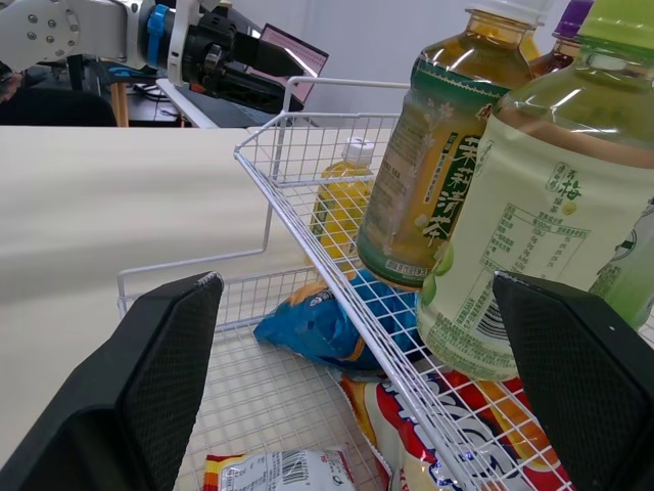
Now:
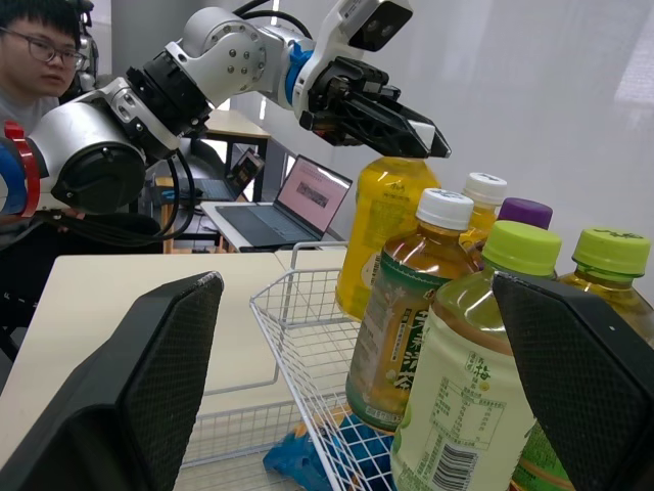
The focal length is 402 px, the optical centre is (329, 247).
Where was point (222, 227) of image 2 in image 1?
[183, 106]
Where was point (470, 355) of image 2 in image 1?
[556, 168]
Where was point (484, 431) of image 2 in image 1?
[553, 267]
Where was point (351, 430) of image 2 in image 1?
[364, 287]
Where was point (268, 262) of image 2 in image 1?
[241, 137]
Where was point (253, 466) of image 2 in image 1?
[244, 338]
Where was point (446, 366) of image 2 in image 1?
[515, 189]
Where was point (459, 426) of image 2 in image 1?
[523, 262]
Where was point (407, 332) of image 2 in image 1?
[446, 166]
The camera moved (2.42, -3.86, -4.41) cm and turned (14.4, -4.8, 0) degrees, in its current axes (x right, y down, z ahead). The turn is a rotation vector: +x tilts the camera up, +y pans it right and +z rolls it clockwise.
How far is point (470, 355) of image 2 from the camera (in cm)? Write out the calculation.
Same point in image 1: (556, 168)
Lens distortion: small
Without the rotation = (556, 168) rotated by (-14.4, 4.8, 0) degrees = (598, 269)
Parallax in x = 598 - 470 = 128 px
Pixels from centre = 598 - 329 = 269 px
Depth = (focal length * move right - pixels from centre * move ahead) / parallax = (402 * 2.42 - 269 * (-4.41)) / 128 = (972.84 - (-1186.29)) / 128 = 2159.13 / 128 = 16.9 cm
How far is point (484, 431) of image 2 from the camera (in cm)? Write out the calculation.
Same point in image 1: (553, 267)
Lens distortion: small
Without the rotation = (553, 267) rotated by (-14.4, 4.8, 0) degrees = (612, 376)
Parallax in x = 612 - 484 = 128 px
Pixels from centre = 612 - 329 = 283 px
Depth = (focal length * move right - pixels from centre * move ahead) / parallax = (402 * 2.42 - 283 * (-4.41)) / 128 = (972.84 - (-1248.03)) / 128 = 2220.87 / 128 = 17.4 cm
